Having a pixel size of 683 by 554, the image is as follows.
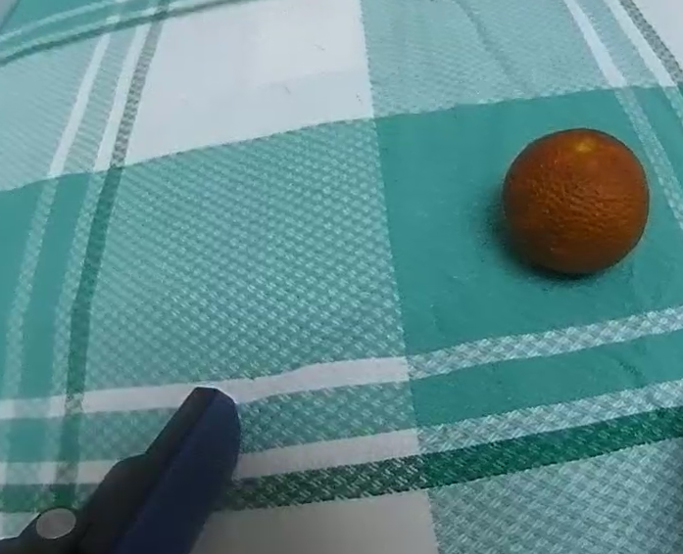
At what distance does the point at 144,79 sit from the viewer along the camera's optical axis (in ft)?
0.637

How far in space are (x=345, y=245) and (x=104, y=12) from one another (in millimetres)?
170

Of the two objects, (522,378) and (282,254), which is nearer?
(522,378)

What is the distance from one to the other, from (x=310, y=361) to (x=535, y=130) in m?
0.085

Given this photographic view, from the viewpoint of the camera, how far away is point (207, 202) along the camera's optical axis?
6.22 inches

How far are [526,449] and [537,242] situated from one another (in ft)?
0.140

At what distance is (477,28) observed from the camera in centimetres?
18.0

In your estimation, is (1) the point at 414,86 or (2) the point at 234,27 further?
(2) the point at 234,27

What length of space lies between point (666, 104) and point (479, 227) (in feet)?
0.236

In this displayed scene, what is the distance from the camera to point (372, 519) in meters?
0.108

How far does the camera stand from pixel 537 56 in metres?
0.169

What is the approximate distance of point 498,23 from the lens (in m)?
0.180

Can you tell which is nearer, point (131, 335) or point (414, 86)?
point (131, 335)

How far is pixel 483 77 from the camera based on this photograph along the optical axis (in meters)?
0.166

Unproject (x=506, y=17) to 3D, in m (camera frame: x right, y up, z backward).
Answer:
(0.052, 0.086, -0.181)

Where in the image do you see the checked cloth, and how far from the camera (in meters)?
[242,91], 0.181 meters

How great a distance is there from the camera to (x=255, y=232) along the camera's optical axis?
0.490 feet

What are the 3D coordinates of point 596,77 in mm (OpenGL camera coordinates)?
(74, 59, -160)

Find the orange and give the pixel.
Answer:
(575, 199)
